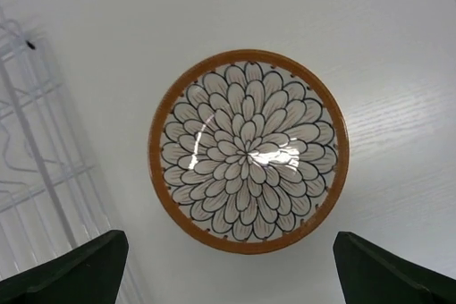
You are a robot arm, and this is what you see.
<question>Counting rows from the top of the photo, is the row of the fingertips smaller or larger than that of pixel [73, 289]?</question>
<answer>smaller</answer>
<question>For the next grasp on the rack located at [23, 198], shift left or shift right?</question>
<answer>left</answer>
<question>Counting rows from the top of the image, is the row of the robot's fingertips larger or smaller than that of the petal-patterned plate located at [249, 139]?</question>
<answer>larger</answer>
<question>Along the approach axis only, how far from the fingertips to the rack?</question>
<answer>~21.1 cm</answer>
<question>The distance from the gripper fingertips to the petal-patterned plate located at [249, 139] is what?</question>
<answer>~24.7 cm</answer>
